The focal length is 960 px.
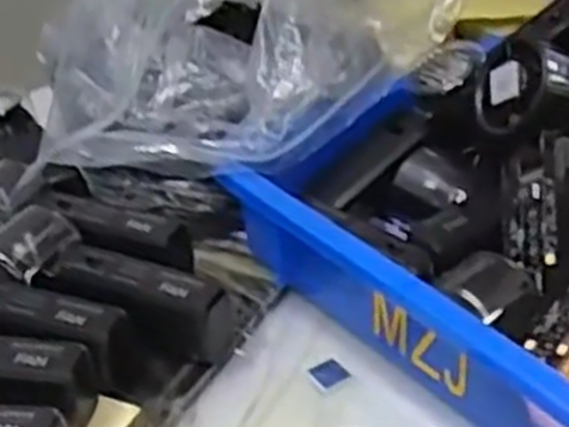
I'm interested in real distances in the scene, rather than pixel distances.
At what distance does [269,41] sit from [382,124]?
0.117 m

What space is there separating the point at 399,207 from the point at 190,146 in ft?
0.488

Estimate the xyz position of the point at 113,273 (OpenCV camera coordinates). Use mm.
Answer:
(-98, 35, 552)

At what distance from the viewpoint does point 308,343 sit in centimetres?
56.3

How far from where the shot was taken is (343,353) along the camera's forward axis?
55.0 cm

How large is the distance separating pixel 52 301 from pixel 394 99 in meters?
0.266

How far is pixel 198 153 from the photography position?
1.902 feet

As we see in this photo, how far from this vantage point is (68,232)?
60.7 centimetres

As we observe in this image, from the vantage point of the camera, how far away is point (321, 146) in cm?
59.9

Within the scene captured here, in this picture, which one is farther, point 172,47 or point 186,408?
point 172,47

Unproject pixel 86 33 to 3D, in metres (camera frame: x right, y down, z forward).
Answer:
(-0.128, -0.116, 0.636)

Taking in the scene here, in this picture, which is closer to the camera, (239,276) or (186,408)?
(186,408)

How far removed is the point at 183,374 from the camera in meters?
0.537

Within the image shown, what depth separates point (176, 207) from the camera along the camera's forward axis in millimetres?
657

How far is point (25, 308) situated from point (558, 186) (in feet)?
0.979

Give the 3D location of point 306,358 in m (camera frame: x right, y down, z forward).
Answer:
(0.013, 0.084, 0.547)

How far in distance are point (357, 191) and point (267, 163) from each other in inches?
3.03

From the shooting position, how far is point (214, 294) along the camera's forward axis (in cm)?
52.9

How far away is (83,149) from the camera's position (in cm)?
59.6
